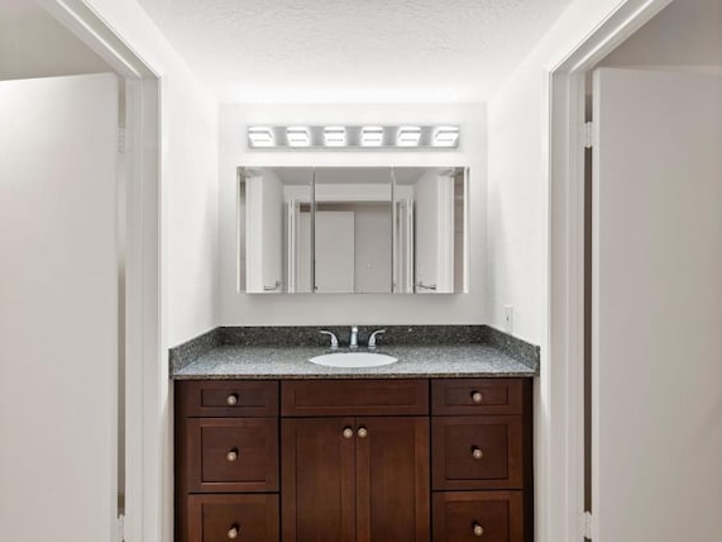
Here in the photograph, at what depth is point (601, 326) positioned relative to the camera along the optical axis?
5.79 ft

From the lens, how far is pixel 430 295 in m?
2.80

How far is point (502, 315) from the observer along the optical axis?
8.24 feet

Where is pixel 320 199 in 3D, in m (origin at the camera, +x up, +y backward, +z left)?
(0.38, -2.72, 0.22)

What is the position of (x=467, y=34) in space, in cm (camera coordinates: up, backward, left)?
(91, -198, -41)

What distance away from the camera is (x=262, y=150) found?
9.04ft

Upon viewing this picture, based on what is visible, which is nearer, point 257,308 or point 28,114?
point 28,114

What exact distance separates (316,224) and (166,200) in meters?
0.93

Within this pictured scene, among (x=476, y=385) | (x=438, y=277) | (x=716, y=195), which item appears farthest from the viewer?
(x=438, y=277)

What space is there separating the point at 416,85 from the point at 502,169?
23.3 inches

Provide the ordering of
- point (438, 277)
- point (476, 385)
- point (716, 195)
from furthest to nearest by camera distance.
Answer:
1. point (438, 277)
2. point (476, 385)
3. point (716, 195)

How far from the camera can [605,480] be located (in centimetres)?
177

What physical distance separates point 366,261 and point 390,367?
0.73 meters

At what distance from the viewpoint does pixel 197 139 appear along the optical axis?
2.38 meters

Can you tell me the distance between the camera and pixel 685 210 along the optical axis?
1.75 m

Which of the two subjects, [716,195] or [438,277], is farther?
[438,277]

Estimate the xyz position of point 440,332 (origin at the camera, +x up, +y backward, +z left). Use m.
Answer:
(-0.33, -2.77, -0.43)

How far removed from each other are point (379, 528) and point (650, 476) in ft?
3.36

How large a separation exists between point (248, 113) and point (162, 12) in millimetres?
964

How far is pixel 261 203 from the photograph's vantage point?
107 inches

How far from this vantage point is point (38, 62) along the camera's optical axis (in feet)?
6.87

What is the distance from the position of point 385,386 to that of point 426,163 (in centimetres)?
130

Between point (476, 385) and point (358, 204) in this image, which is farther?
point (358, 204)
